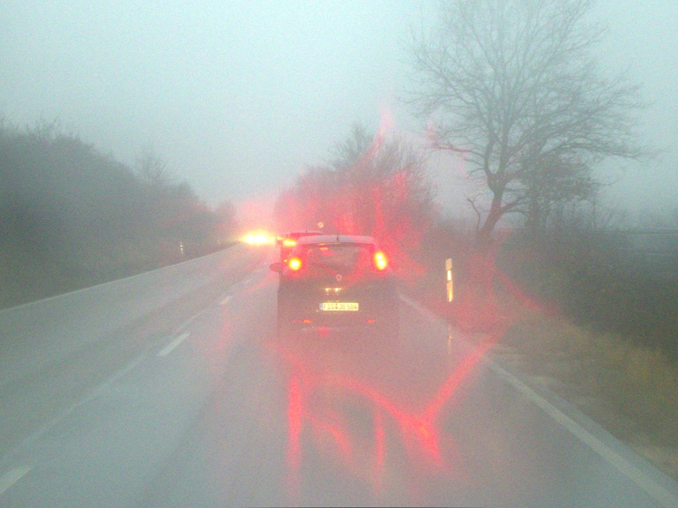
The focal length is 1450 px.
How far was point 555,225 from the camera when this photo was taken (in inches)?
1557

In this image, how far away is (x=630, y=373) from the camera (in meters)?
14.7

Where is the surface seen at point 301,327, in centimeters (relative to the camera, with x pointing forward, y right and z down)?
(1860, -48, 94)

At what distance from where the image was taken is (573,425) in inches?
457

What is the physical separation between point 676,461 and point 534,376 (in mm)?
5165

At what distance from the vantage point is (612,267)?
32295 millimetres

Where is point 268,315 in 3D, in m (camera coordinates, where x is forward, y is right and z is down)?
(18.61, -0.90, 0.78)

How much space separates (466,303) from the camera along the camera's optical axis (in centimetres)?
2904

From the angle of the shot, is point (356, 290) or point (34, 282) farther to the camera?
point (34, 282)

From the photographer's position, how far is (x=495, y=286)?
28.9 metres

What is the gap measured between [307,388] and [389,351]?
1188 mm

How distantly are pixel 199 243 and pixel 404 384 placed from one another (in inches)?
2396

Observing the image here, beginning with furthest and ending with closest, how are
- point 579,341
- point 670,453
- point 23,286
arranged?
point 23,286, point 579,341, point 670,453

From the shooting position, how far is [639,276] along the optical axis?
28122 mm

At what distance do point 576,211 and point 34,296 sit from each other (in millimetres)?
16545

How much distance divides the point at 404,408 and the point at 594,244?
19.8m

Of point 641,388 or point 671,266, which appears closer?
point 641,388

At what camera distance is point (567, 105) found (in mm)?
50968

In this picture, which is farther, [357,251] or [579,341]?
[357,251]

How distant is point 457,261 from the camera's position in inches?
1142

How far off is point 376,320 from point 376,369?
620 millimetres

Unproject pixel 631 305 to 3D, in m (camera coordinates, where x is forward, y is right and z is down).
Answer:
(27.76, 5.61, 0.97)

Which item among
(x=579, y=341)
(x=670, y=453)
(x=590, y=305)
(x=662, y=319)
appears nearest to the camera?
(x=670, y=453)
